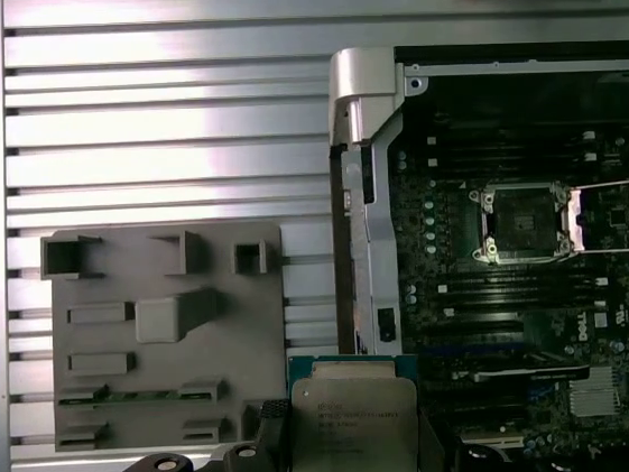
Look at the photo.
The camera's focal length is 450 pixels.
Q: Find which of pixel <398, 357> and pixel <197, 269> lies farther from the camera.
A: The farther one is pixel <197, 269>.
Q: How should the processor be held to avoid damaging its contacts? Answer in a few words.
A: Only by its edges
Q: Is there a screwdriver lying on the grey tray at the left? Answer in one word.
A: No
Q: I need to know which is nearer the camera, the cpu near <353, 432> or the socket near <521, 222>.
A: Going with the cpu.
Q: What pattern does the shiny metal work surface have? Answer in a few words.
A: Parallel horizontal grooves
